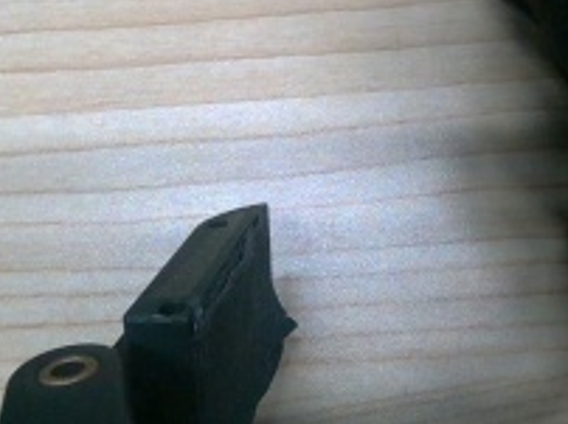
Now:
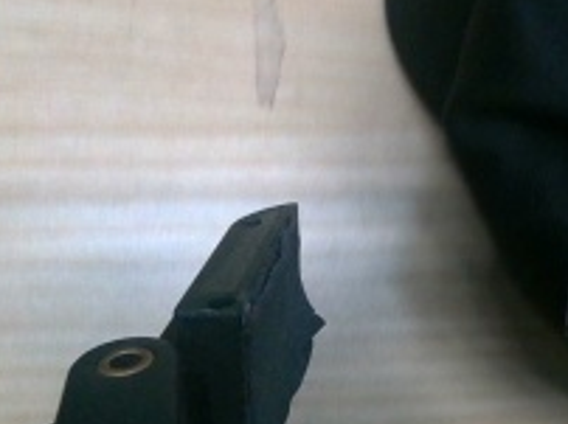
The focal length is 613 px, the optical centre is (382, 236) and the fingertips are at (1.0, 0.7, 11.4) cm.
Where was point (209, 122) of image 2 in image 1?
[198, 9]
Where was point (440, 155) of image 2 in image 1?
[503, 31]
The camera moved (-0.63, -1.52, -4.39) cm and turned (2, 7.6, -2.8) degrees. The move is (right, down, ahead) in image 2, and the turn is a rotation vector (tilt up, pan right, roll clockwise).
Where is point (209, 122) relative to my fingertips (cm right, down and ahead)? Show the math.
Same point in image 1: (198, 9)
Lens distortion: small
Without the rotation = (198, 9) rotated by (-2, -7.6, 2.8) degrees = (120, 12)
Shift in y = 12 − 122 = -110 px
Pixels from centre = 12 − 236 = -224 px
Depth = (focal length × move down − pixels from centre × move ahead) ÷ shift = (613 × (-1.52) − (-224) × (-4.39)) ÷ (-110) = (-931.76 − 983.36) ÷ (-110) = -1915.12 ÷ (-110) = 17.4 cm
Right of the camera = (x − centre x) × depth ÷ focal length = (209 − 382) × 17.4 ÷ 613 = -4.9 cm
Down from the camera = (y − centre y) × depth ÷ focal length = (122 − 236) × 17.4 ÷ 613 = -3.2 cm
From the fingertips = (right, down, depth) − fingertips = (-4.9, -3.2, 17.4) − (1.0, 0.7, 11.4) = (-5.9, -3.9, 6.0) cm
Between the fingers? no
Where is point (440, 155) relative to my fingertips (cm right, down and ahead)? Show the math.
Same point in image 1: (503, 31)
Lens distortion: small
Without the rotation = (503, 31) rotated by (-2, -7.6, 2.8) degrees = (428, 62)
Shift in y = 62 − 155 = -93 px
Pixels from centre = 62 − 236 = -174 px
Depth = (focal length × move down − pixels from centre × move ahead) ÷ shift = (613 × (-1.52) − (-174) × (-4.39)) ÷ (-93) = (-931.76 − 763.86) ÷ (-93) = -1695.62 ÷ (-93) = 18.2 cm
Right of the camera = (x − centre x) × depth ÷ focal length = (440 − 382) × 18.2 ÷ 613 = 1.7 cm
Down from the camera = (y − centre y) × depth ÷ focal length = (155 − 236) × 18.2 ÷ 613 = -2.4 cm
From the fingertips = (right, down, depth) − fingertips = (1.7, -2.4, 18.2) − (1.0, 0.7, 11.4) = (0.7, -3.1, 6.8) cm
Between the fingers? no
